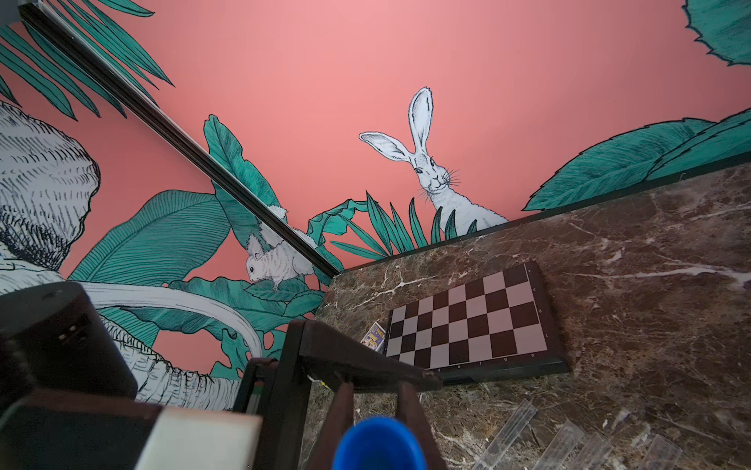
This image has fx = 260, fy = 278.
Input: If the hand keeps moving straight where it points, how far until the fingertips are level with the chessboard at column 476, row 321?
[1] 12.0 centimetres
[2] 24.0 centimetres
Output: [2]
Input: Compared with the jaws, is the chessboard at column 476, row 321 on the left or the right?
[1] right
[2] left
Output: [1]
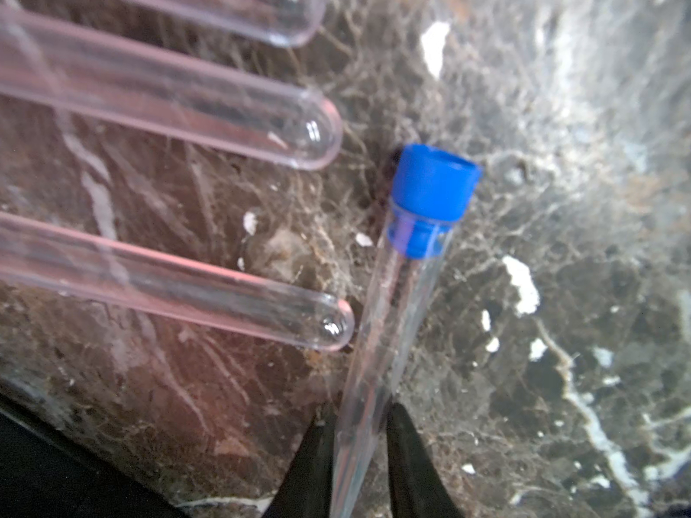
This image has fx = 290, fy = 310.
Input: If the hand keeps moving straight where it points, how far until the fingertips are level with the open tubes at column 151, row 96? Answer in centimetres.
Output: 0.8 centimetres
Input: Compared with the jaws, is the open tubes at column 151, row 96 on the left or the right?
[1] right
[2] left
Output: [2]
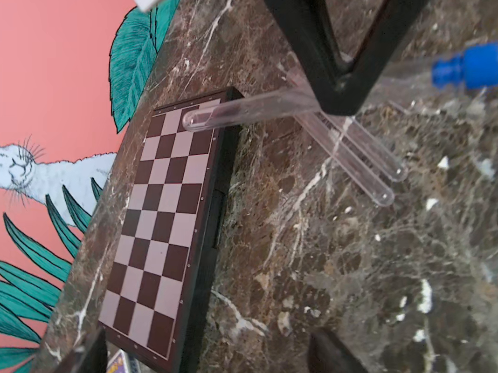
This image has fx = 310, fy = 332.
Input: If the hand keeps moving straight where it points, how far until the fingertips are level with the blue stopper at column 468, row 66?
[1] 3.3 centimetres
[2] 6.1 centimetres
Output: [2]
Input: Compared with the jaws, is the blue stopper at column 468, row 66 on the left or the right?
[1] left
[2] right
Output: [2]
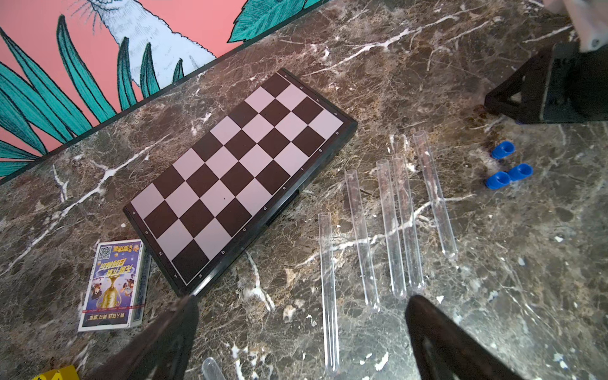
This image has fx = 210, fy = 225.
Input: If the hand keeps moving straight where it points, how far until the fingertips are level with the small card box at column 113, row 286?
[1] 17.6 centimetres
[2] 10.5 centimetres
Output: [2]
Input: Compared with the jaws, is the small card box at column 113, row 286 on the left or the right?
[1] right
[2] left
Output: [2]
